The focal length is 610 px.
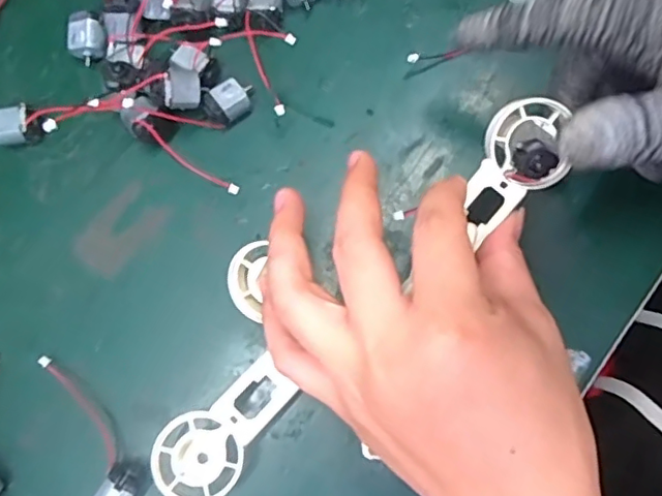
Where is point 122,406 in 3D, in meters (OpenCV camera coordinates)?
(-0.105, 0.080, 0.309)

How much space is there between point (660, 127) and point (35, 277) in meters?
0.302

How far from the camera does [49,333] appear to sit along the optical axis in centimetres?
31.8

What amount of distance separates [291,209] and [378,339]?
7.7 centimetres

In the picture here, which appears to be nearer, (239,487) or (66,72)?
(239,487)

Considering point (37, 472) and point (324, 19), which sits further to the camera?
point (324, 19)

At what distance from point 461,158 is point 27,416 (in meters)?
0.261

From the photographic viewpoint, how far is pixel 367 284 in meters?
0.233

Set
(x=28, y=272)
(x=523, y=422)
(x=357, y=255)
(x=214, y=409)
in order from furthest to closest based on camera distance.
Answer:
(x=28, y=272) > (x=214, y=409) > (x=357, y=255) > (x=523, y=422)

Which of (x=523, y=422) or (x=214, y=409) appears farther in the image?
(x=214, y=409)

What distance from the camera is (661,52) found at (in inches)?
9.41

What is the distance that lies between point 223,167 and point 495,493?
0.209 m

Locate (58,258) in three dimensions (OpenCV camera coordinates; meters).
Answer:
(-0.143, 0.006, 0.324)

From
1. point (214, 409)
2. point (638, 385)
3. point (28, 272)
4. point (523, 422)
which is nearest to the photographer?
point (523, 422)

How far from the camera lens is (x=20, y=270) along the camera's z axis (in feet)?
1.064

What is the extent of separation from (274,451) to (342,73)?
0.678ft

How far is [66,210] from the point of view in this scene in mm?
329

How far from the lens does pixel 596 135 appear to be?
0.225 metres

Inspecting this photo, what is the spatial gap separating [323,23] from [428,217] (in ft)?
0.539

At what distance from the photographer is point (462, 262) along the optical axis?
227mm

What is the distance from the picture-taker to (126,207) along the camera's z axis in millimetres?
330

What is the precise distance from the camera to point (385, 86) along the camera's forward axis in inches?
13.43

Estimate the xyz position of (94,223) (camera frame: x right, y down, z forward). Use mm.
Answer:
(-126, -13, 328)
